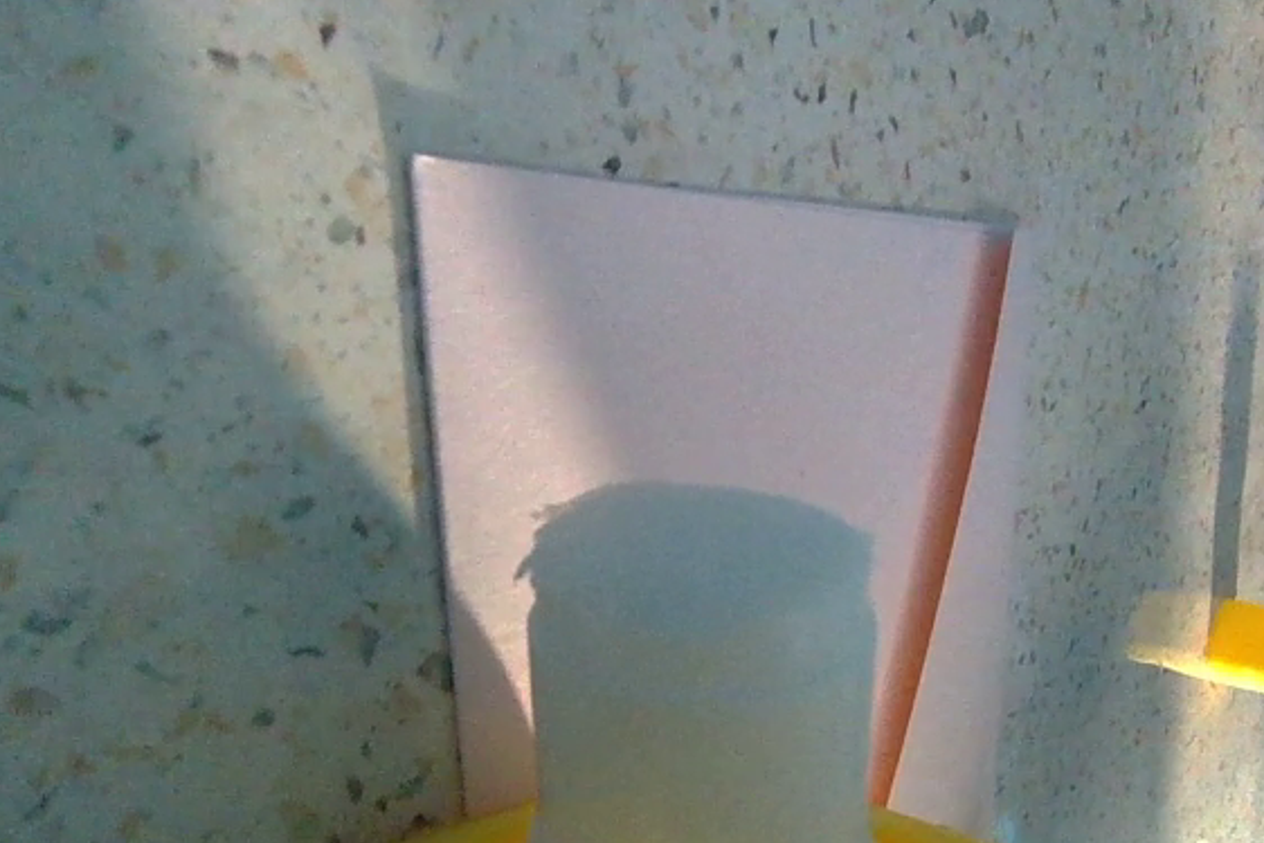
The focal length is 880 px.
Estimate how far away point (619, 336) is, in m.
0.092
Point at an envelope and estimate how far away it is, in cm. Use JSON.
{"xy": [684, 327], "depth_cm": 9.8}
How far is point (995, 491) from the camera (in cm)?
15.4
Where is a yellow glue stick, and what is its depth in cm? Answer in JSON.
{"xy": [705, 709], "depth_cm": 5.1}
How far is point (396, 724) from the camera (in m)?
0.080
